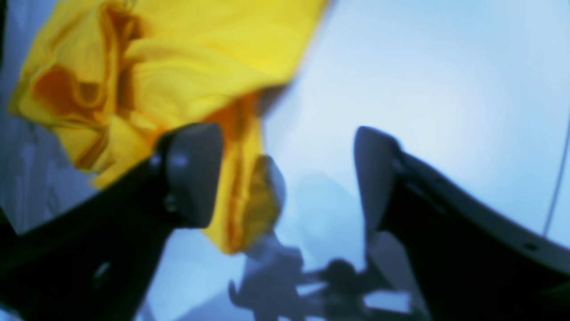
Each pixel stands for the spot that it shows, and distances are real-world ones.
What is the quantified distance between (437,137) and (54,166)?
42.7 centimetres

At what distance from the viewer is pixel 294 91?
6.28 inches

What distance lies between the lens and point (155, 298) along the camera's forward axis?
0.207 m

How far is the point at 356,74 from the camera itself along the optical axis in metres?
0.142

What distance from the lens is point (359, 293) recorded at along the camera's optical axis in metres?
0.131

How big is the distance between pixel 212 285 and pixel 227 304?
1.8cm

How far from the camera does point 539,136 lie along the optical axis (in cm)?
10.2

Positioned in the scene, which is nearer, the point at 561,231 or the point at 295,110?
the point at 561,231

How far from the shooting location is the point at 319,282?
0.142 metres

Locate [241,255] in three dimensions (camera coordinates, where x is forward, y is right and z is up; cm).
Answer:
(17.0, -3.1, -6.6)

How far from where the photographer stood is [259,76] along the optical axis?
162 mm

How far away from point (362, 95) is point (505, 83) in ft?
0.208

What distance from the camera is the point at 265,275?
159mm

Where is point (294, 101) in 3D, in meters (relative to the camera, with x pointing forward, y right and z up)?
(0.159, 0.006, 0.038)

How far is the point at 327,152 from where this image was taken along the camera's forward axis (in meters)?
0.146

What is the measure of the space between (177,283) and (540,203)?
230 millimetres

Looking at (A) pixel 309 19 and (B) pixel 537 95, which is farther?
(A) pixel 309 19

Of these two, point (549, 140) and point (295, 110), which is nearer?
point (549, 140)

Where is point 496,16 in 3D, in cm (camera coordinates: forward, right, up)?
(11.4, 10.0, 6.8)

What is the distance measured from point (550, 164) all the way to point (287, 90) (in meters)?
0.134

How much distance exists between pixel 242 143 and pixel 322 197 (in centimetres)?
6.8
